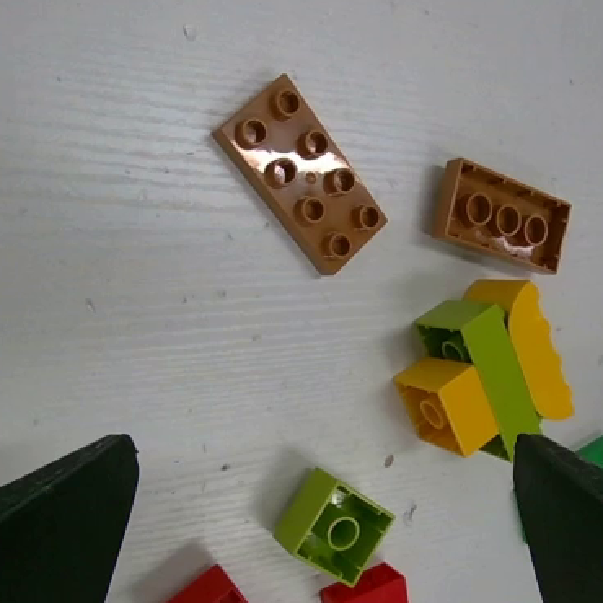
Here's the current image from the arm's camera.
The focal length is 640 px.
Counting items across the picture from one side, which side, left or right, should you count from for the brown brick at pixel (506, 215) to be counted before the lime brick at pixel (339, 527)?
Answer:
right
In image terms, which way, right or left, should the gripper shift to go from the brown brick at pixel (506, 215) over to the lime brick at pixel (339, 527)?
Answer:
left
